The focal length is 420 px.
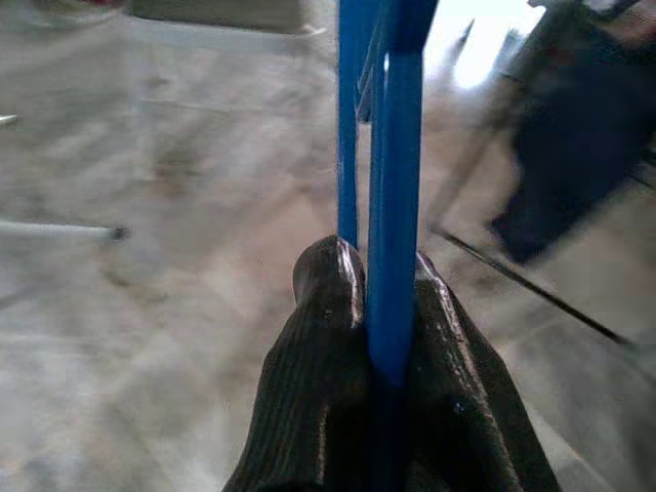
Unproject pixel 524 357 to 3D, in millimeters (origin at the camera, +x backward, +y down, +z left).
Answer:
(-869, 236, -412)

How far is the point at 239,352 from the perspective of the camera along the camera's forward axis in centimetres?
82.0

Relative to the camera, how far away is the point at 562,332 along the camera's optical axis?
90.8cm

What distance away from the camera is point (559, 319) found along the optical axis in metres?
0.925

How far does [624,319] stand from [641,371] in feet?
0.381

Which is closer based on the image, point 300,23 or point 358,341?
point 358,341

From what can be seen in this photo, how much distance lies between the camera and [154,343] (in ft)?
2.670

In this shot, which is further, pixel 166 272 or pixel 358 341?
pixel 166 272

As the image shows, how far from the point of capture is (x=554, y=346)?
2.912 ft

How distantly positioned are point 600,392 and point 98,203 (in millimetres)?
1155

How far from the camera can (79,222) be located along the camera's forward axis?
0.924 metres

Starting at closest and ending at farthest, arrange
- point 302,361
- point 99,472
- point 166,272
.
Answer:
1. point 302,361
2. point 99,472
3. point 166,272

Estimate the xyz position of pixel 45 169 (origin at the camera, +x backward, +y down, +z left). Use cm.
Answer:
(-99.0, -17.8, 66.9)

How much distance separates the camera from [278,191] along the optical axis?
40.56 inches

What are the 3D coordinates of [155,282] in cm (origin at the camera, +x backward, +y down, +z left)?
(-87.2, 8.0, 35.9)

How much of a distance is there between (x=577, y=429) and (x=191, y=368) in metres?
0.759

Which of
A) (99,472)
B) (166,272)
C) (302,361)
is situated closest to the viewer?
(302,361)

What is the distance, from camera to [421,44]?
0.185 ft

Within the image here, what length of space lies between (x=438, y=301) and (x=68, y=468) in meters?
0.841

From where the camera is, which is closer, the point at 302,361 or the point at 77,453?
the point at 302,361

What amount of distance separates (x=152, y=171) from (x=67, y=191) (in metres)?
0.190

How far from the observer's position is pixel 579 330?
0.915 meters
